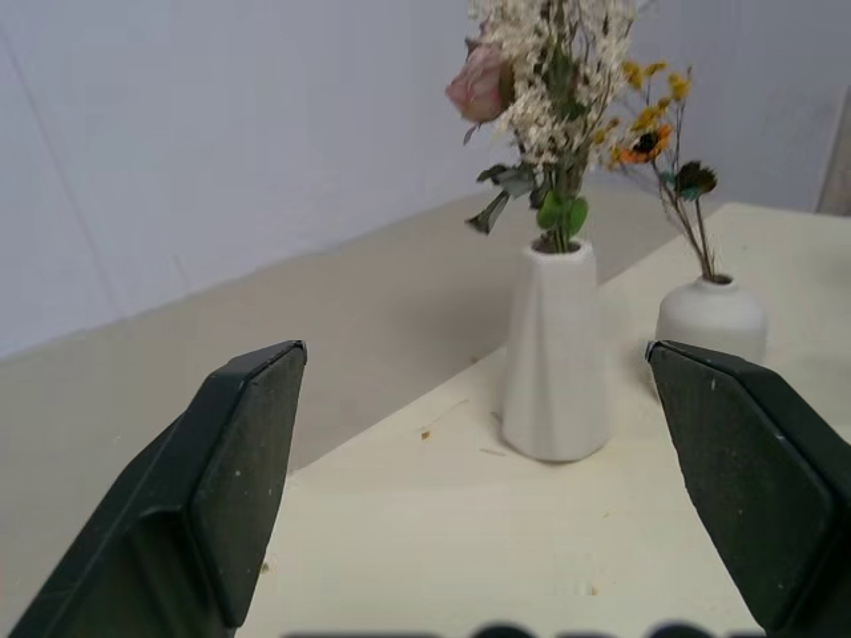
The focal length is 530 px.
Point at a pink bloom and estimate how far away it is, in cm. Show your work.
Position in the image: (476, 85)
Edges: (467, 121), (499, 48)
Apparent size = √((499 − 467)² + (121 − 48)²) = 80 px
Real size ≈ 4.3 cm
Depth = focal length × real size ÷ apparent size = 530 × 4.3 ÷ 80 = 28.5 cm
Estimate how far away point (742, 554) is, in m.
0.076
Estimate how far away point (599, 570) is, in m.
0.284
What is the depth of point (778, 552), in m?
0.068
